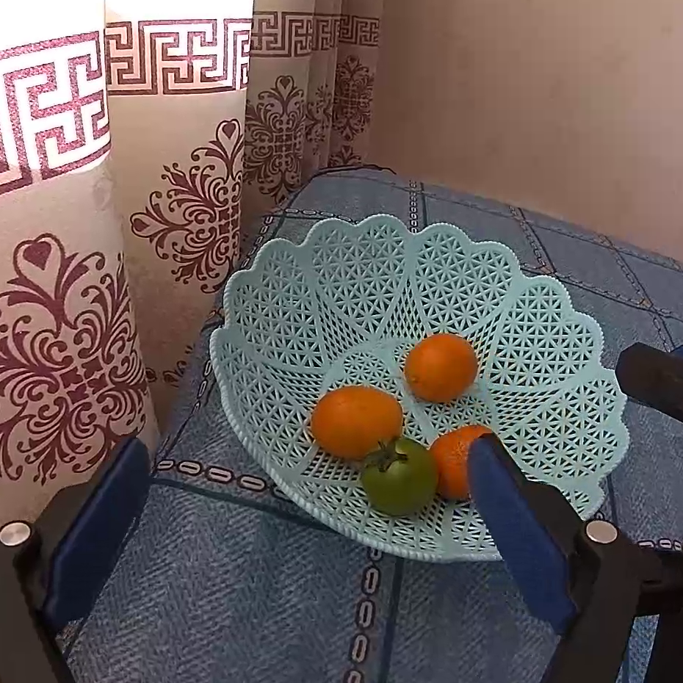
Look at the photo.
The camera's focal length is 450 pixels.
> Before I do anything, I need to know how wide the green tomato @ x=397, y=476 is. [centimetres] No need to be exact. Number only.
3
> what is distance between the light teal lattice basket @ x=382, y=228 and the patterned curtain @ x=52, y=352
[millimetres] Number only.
208
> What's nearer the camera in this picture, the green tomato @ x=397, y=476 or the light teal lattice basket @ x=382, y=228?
green tomato
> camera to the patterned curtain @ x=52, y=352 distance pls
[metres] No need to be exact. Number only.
0.17
